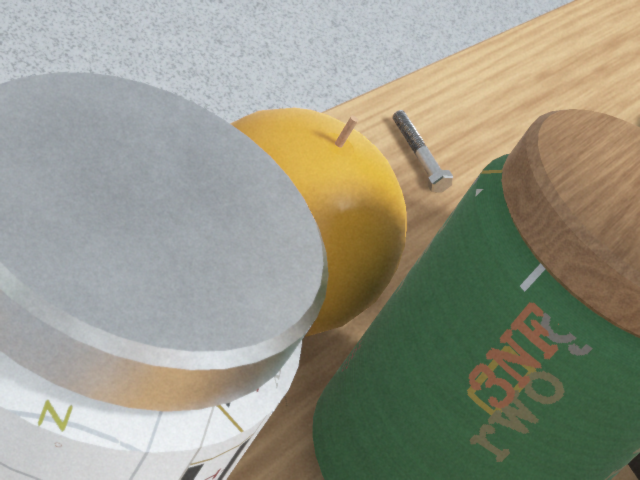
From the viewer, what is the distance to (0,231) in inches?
7.06

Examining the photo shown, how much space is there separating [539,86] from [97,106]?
0.400m

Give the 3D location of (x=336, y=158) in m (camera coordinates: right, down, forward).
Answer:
(0.005, -0.023, 0.329)

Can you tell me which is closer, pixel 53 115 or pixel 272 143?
pixel 53 115

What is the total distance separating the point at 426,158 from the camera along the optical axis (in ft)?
1.534

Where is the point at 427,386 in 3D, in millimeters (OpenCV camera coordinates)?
(27, 37, 288)

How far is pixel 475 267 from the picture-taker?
0.900ft

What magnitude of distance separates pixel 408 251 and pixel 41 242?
0.258m

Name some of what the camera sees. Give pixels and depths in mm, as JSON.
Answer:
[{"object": "bolt", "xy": [423, 154], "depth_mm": 469}]

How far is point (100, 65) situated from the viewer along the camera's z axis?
5.795ft

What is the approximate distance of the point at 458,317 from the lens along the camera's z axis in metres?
0.279

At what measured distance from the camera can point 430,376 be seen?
0.942 ft

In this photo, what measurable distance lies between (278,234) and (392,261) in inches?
5.23

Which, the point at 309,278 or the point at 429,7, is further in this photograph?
the point at 429,7

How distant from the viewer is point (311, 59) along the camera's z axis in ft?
6.784

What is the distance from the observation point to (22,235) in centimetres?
18.1

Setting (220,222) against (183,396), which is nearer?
(183,396)

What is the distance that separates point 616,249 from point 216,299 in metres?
0.104
